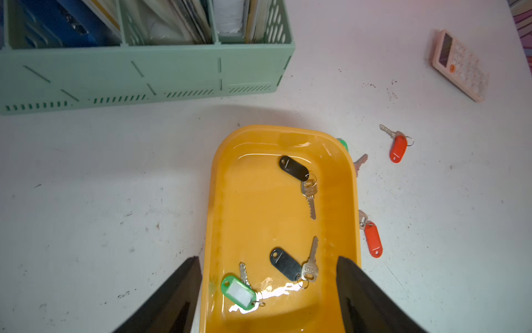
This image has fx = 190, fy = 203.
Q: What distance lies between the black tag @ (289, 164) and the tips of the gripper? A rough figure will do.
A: 18 cm away.
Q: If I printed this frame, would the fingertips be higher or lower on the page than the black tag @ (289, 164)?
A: In the frame, the fingertips appear lower than the black tag @ (289, 164).
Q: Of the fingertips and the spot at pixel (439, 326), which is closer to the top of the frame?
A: The fingertips are closer to the top edge than the spot at pixel (439, 326).
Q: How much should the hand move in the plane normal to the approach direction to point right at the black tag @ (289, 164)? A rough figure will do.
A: Shift 3 cm right and 3 cm down.
